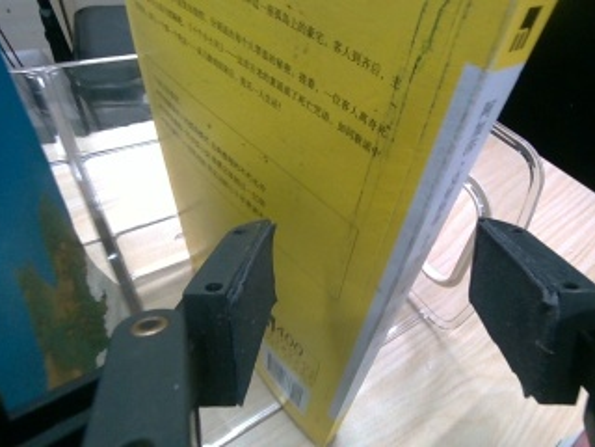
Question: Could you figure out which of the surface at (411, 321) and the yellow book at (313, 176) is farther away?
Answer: the surface at (411, 321)

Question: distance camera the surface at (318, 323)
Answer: roughly 0.154m

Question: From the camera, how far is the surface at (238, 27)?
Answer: roughly 0.123m

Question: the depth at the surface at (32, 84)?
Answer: roughly 0.168m

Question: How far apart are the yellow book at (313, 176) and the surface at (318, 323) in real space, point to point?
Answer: roughly 0.061m

